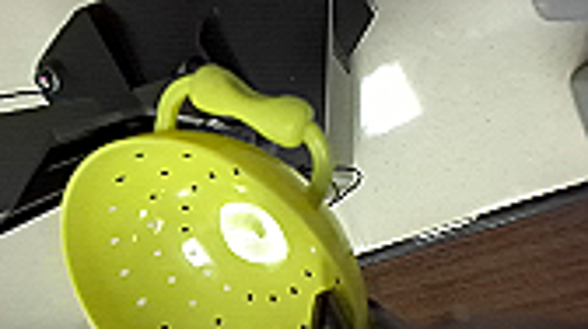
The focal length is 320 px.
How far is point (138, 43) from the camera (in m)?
0.61
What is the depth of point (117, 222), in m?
0.15
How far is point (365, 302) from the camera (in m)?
0.13
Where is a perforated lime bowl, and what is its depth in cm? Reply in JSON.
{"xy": [211, 236], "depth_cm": 15.8}
